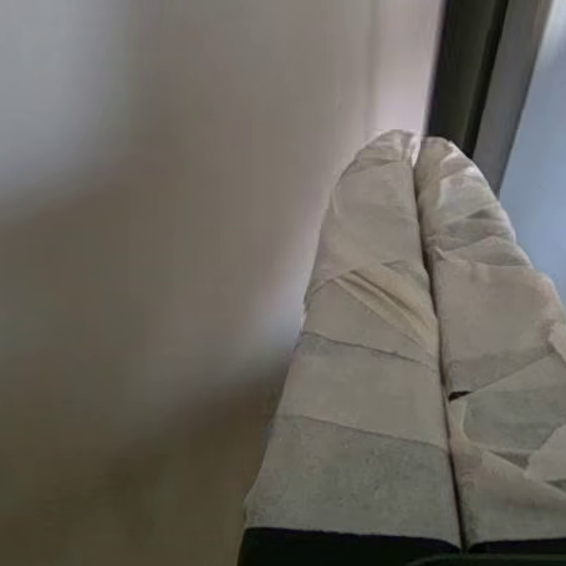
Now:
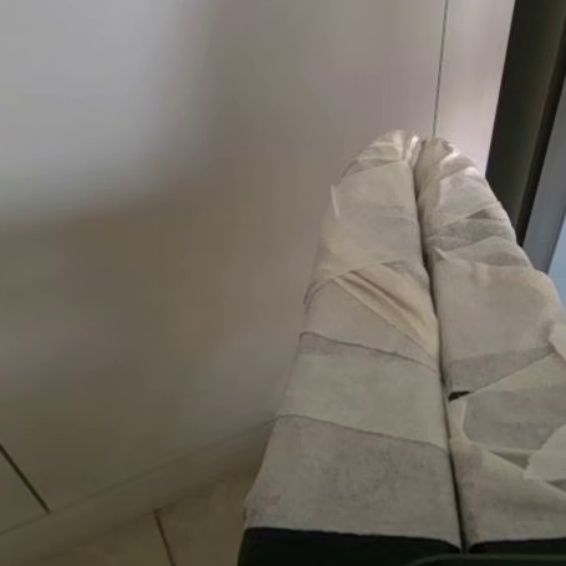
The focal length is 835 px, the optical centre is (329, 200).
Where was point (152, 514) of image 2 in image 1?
[106, 481]
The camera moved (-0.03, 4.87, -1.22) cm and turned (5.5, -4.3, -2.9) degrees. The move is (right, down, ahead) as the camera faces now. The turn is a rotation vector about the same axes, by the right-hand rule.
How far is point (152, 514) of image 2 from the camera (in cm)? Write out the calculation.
Same point in image 1: (106, 481)
Lens distortion: small
Without the rotation = (106, 481) rotated by (-5.5, 4.3, 2.9) degrees = (149, 557)
Disparity in y = 557 - 514 = 43 px
Pixels from centre = 557 - 200 = 357 px
Depth = (focal length * move down - pixels from centre * move ahead) / disparity = (835 * 4.87 - 357 * (-1.22)) / 43 = (4066.45 - (-435.54)) / 43 = 4501.99 / 43 = 104.7 cm
